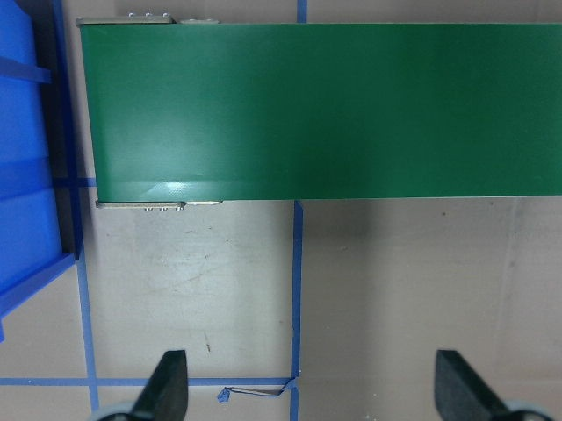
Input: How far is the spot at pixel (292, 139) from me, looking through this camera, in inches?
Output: 14.1
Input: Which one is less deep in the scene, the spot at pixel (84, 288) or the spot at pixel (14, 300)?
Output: spot at pixel (14, 300)
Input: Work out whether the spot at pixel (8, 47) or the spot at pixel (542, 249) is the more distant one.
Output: spot at pixel (542, 249)
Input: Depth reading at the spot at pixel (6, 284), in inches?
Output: 13.6
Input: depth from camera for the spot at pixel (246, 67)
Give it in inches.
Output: 13.6
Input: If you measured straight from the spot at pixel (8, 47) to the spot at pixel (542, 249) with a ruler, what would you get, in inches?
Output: 22.5
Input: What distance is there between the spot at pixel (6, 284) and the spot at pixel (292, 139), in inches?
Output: 10.9
